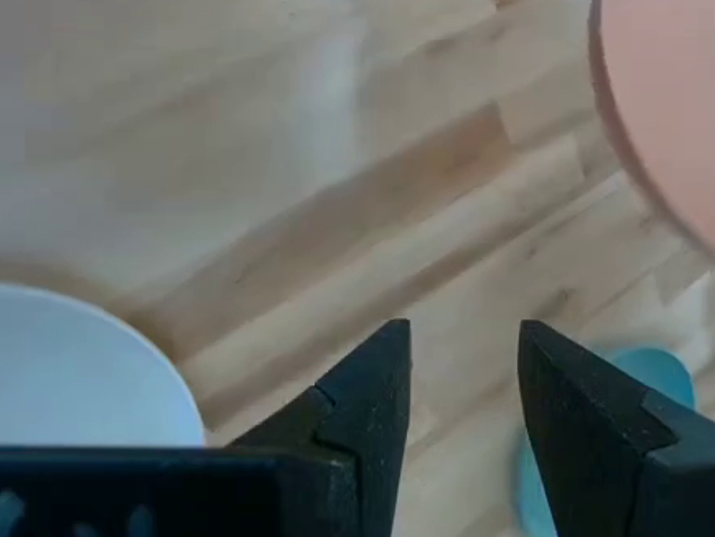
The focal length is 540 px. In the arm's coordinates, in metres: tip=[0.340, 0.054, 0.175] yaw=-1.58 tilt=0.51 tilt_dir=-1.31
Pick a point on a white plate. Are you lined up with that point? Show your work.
White plate: pixel (27, 371)
Spot straight below the gripper: (270, 220)
Gap right in the image ≈ -0.110 m
Gap up in the image ≈ -0.058 m
Image right, in the arm's axes = (cos(yaw), sin(yaw)) = (cos(-1.58), sin(-1.58)) = (-0.009, -1.000)
Image up, in the arm's axes = (-sin(yaw), cos(yaw)) = (1.000, -0.009)
Move = gap right · image right + gap up · image up = -0.110 · (-0.009, -1.000) + (-0.058) · (1.000, -0.009) = (-0.057, 0.111) m
New position = tip + move = (0.340, 0.054) + (-0.057, 0.111) = (0.283, 0.165) m
Distance to move = √((-0.057)² + 0.111²) = 0.125 m
Lined up (within 0.02 m)? 0.125 ≥ 0.02, so no
